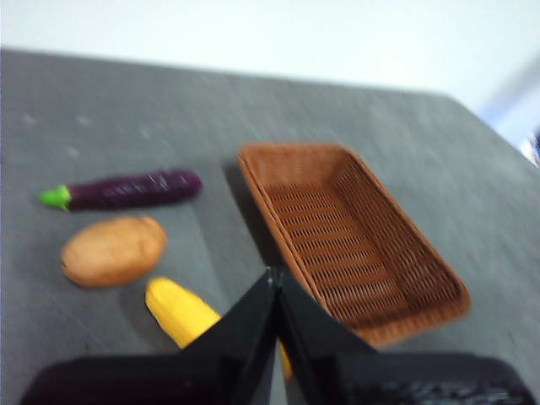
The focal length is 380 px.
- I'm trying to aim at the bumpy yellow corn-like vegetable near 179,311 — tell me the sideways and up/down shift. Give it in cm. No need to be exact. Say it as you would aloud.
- Left eight centimetres, down thirteen centimetres
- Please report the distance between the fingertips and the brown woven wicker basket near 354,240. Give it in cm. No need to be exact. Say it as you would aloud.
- Forty-one centimetres
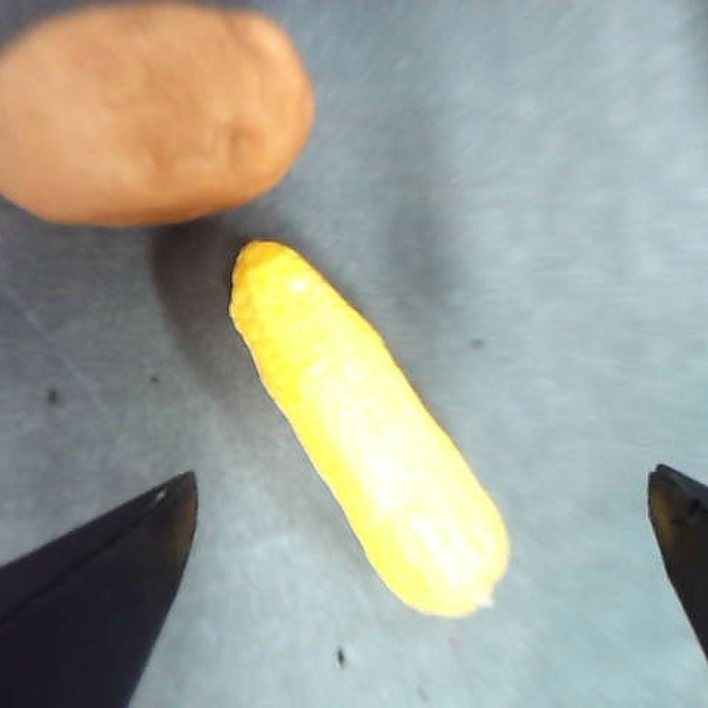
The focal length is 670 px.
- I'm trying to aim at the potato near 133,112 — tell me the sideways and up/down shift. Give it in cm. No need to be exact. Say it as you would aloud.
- Left seven centimetres, up seven centimetres
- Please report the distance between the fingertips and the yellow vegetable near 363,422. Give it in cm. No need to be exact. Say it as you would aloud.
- Seven centimetres
